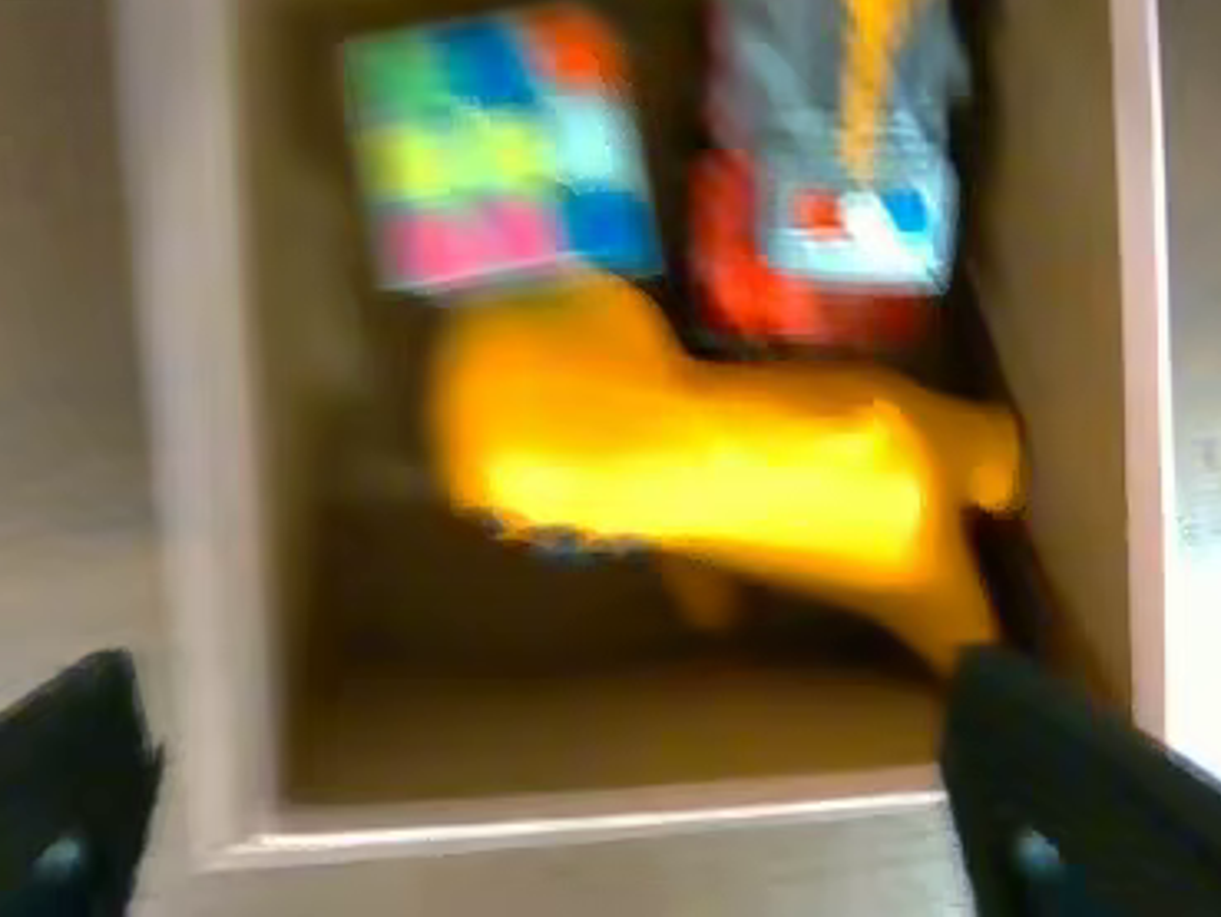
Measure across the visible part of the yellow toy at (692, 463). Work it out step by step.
Physical size ≈ 13.0 cm
Opposite edges: (434, 375), (972, 559)
Size in the image = √((972 − 434)² + (559 − 375)²) = 569 px
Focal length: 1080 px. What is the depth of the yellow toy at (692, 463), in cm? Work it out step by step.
Distance = focal length × physical size ÷ size in the image = 1080 × 13.0 ÷ 569 = 24.7 cm
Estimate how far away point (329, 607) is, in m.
0.291
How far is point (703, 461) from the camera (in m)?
0.239
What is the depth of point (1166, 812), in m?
0.064
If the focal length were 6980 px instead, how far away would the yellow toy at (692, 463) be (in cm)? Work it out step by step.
Distance = focal length × physical size ÷ size in the image = 6980 × 13.0 ÷ 569 = 159.5 cm
